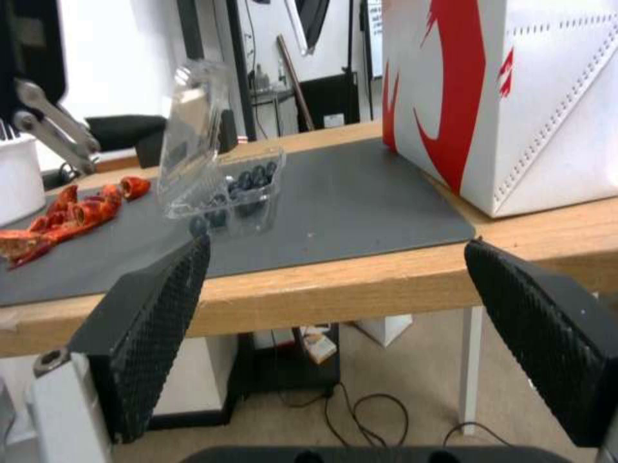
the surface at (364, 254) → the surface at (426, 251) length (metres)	0.043
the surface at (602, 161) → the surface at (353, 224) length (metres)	0.181
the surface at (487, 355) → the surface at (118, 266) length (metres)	1.291
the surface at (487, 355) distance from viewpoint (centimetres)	119.4
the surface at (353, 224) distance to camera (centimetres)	27.6
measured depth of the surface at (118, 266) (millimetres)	285
